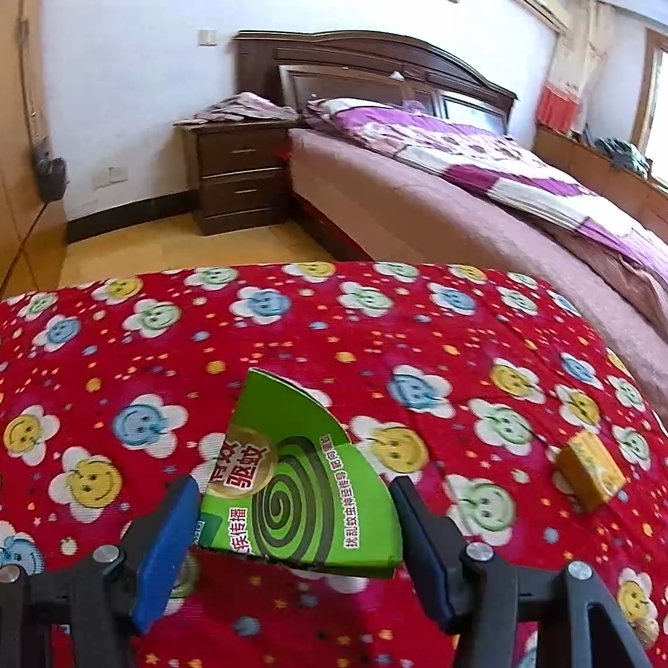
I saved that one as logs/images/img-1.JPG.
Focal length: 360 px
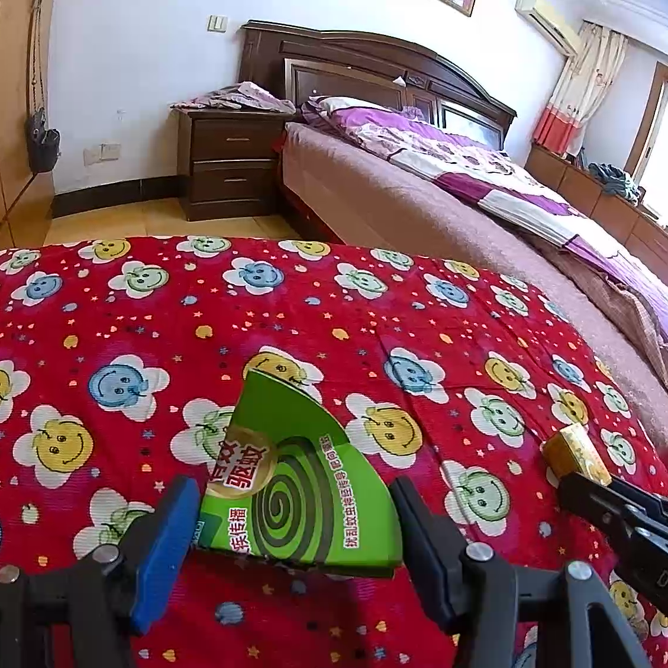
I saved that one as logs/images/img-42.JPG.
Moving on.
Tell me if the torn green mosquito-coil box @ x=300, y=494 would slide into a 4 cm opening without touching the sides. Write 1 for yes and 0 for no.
0
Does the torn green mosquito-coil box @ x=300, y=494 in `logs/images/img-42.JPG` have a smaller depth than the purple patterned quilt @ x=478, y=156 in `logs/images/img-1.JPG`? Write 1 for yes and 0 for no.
1
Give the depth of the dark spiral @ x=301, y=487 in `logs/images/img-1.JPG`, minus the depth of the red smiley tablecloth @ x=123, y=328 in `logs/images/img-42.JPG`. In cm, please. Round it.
-6 cm.
